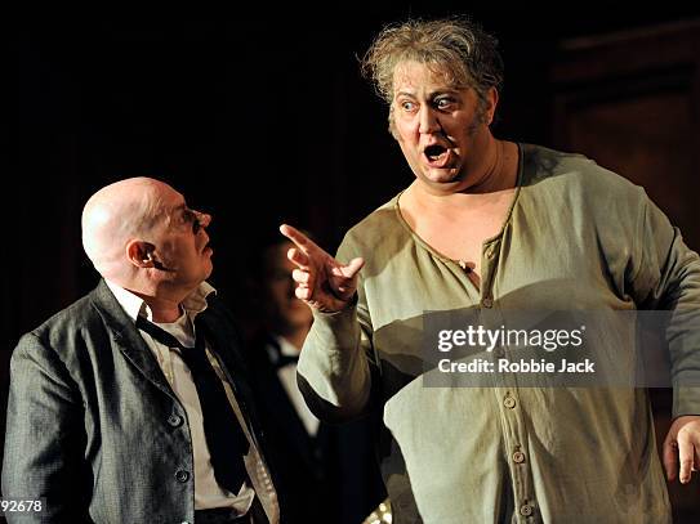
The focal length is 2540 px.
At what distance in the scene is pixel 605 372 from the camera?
505 cm

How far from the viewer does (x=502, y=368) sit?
5.04 metres

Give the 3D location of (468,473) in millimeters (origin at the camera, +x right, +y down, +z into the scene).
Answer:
(233, 416, 4996)

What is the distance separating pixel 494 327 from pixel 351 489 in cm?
241

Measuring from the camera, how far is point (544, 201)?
5.23m

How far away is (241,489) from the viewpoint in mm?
4981

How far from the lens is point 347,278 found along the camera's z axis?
4.84 metres

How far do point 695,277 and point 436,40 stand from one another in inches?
28.2

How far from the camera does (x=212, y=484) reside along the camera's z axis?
491 cm

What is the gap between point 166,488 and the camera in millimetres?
4785

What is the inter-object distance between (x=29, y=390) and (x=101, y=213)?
411mm

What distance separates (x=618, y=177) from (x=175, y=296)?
38.1 inches

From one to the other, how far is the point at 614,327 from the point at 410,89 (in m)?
0.63

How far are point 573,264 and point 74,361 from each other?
1023 mm

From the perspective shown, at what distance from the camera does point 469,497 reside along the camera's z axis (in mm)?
4988

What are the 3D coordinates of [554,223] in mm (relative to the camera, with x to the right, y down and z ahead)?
(418, -79, 5172)

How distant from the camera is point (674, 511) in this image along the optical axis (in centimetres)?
898

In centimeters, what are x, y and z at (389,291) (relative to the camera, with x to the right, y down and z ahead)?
(8, 6, 524)
